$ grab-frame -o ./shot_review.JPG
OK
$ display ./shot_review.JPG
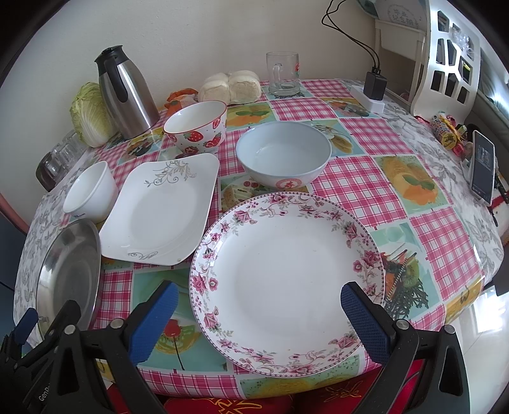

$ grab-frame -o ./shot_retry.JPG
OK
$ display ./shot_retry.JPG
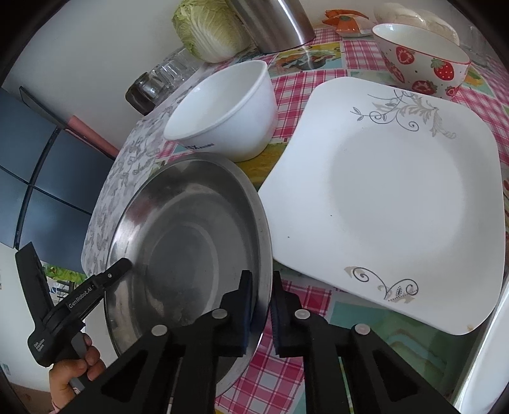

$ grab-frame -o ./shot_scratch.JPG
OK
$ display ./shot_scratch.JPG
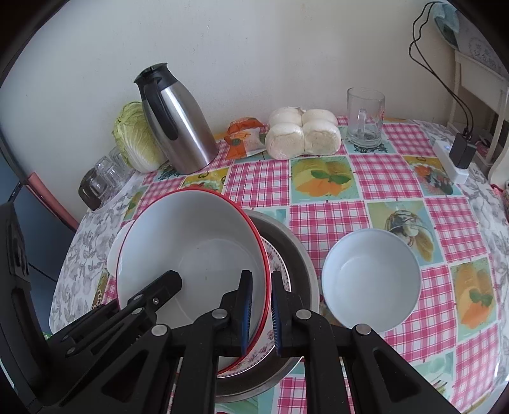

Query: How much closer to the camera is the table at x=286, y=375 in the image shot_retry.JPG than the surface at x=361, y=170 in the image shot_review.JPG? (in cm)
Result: 15.4
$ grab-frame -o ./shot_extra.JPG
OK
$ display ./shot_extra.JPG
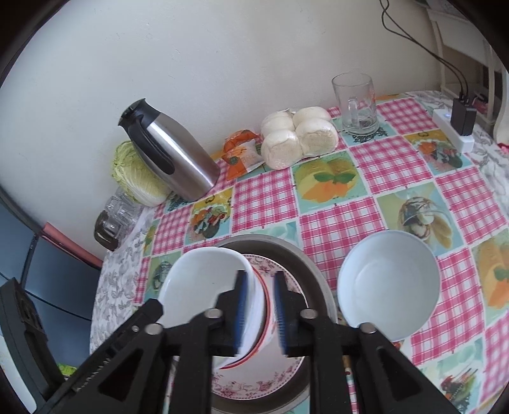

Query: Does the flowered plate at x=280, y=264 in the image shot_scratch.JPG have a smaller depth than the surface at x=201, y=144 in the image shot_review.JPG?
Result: Yes.
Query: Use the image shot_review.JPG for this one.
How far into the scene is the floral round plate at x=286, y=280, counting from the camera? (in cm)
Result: 18.3
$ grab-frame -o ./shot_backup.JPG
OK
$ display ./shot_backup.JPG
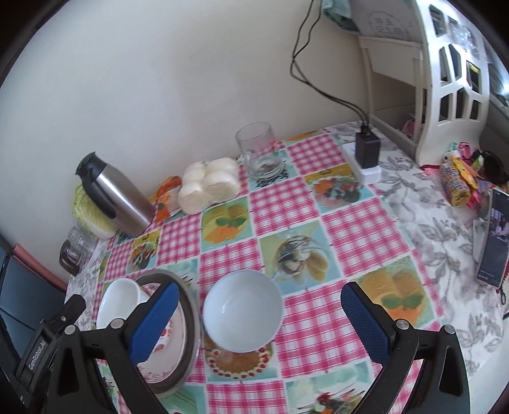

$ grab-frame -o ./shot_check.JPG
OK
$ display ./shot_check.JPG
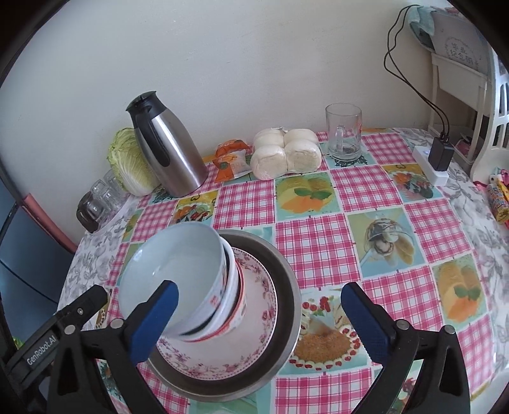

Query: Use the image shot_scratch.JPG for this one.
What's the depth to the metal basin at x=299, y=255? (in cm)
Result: 19.8
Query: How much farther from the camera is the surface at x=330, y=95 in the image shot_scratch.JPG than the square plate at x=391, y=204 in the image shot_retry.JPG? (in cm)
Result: 32.1
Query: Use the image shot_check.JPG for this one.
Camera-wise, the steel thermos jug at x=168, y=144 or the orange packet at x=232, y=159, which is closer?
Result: steel thermos jug
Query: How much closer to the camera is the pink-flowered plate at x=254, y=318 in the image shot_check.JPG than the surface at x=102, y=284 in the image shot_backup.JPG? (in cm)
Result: 21.7
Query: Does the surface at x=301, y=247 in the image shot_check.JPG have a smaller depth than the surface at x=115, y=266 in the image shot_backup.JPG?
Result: Yes.
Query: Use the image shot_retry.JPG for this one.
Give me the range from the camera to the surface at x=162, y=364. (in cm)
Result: 5.1
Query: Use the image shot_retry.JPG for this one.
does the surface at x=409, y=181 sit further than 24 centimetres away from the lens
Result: No.
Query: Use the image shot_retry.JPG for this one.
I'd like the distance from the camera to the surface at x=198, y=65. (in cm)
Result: 37.3
